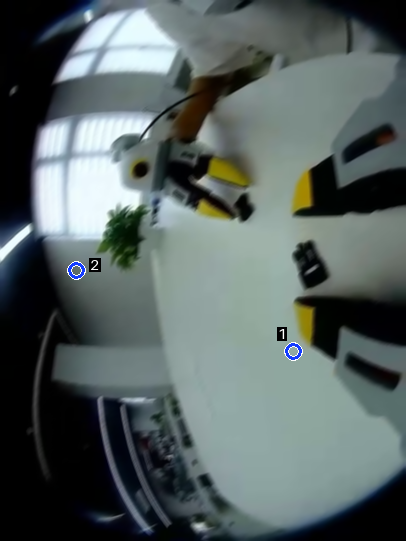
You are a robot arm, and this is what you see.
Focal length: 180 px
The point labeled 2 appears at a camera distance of 215.8 cm.
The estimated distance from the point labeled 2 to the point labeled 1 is 295.9 cm.
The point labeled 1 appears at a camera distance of 12.5 cm.
